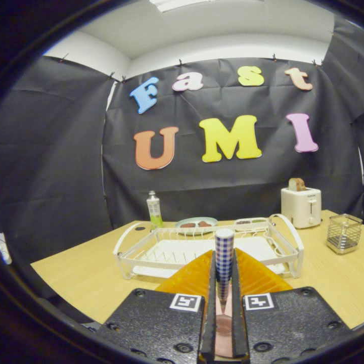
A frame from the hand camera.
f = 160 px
**Question:** Is distance camera to the spoon located at (225, 247) smaller than 2 inches?
**Answer:** No

**Question:** What depth does the camera see the spot at (110, 195) at? Say it as you would aloud.
**Answer:** Forty-two inches

**Question:** Range to the white toaster located at (301, 207)? Say it as you would aloud.
**Answer:** Nineteen inches

**Question:** The spot at (142, 106) further away than the small bottle located at (155, 210)?
**Answer:** Yes

**Question:** What is the range offset of the spot at (119, 202) behind the spot at (328, 171)? Say it as you would aloud.
**Answer:** Fifteen inches

**Question:** Is the spot at (268, 232) less than 40 inches from the camera?
**Answer:** Yes

**Question:** In this picture, how far from the camera is the spot at (258, 143)? Say it as you would aloud.
**Answer:** Thirty-three inches

**Question:** Length of the straight line joining the white toaster located at (301, 207) and the small bottle located at (155, 210)? Say it as you would aloud.
**Answer:** Twenty-four inches

